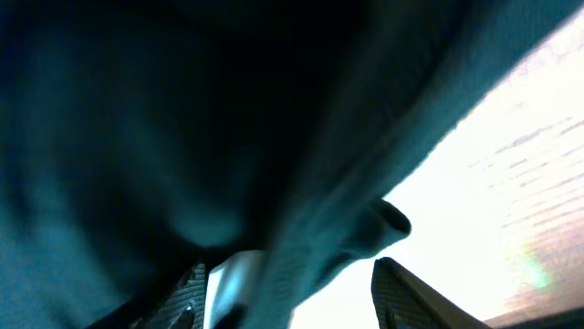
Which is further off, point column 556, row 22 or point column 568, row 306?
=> Point column 568, row 306
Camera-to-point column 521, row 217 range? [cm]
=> ~18.0 cm
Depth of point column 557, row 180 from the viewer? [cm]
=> ~16.5 cm
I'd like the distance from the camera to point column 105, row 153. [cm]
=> ~13.8 cm
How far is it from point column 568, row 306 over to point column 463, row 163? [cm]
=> ~19.0 cm
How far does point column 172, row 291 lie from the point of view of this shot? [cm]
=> ~7.1 cm
